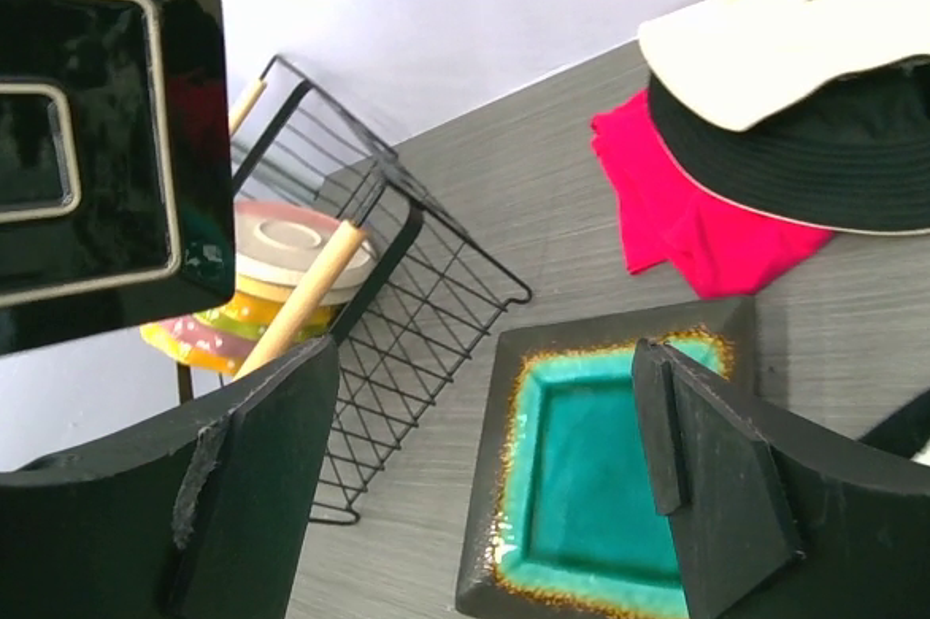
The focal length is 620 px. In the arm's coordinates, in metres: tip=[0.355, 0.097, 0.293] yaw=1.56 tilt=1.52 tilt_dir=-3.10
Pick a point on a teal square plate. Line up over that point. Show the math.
Teal square plate: pixel (567, 559)
Where the gripper would land: (846, 555)
Error right in the image ~ -0.156 m
Error up in the image ~ 0.015 m
Image right, in the arm's axes = (cos(yaw), sin(yaw)) = (cos(1.56), sin(1.56)) = (0.011, 1.000)
Image up, in the arm's axes = (-sin(yaw), cos(yaw)) = (-1.000, 0.011)
Move = error right * image right + error up * image up = -0.156 * (0.011, 1.000) + 0.015 * (-1.000, 0.011) = (-0.017, -0.156) m
Goal = tip + move = (0.355, 0.097) + (-0.017, -0.156) = (0.338, -0.059) m
Length of the move = sqrt((-0.017)**2 + (-0.156)**2) = 0.157 m
Lined up already (within 0.02 m)? 0.157 >= 0.02, so no
